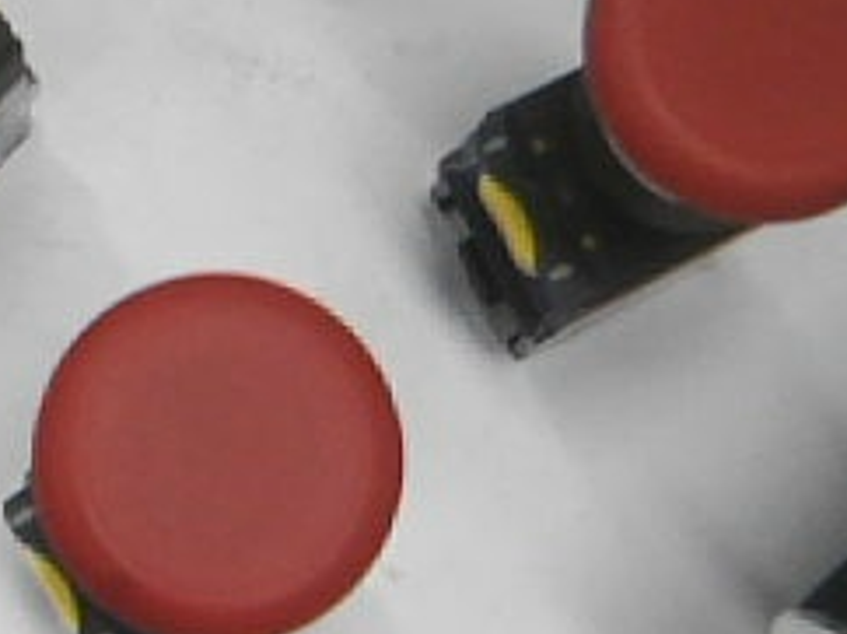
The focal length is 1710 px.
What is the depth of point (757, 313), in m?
0.258
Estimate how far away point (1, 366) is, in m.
0.249
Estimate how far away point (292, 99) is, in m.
0.256
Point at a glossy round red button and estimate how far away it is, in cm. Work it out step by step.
Position in the image: (218, 432)
Opposite edges: (33, 458), (400, 458)
Size in the image = 400 - 33 = 367 px
Physical size ≈ 3.8 cm
Distance from the camera = focal length × physical size / size in the image = 1710 × 3.8 / 367 = 17.7 cm
